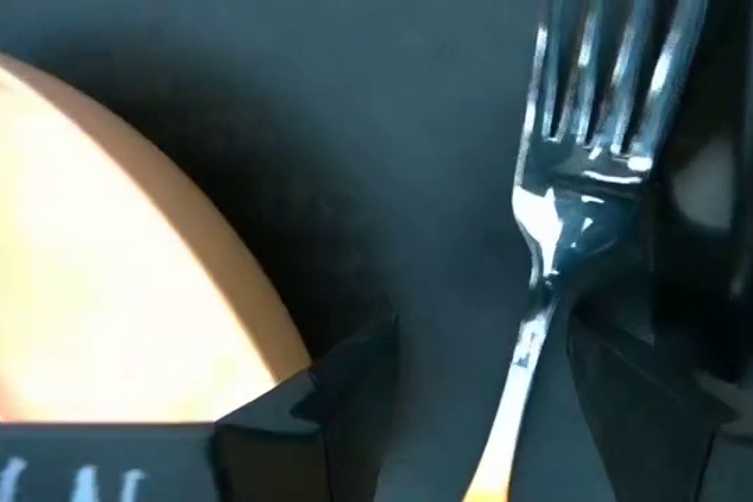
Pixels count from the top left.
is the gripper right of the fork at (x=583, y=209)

no

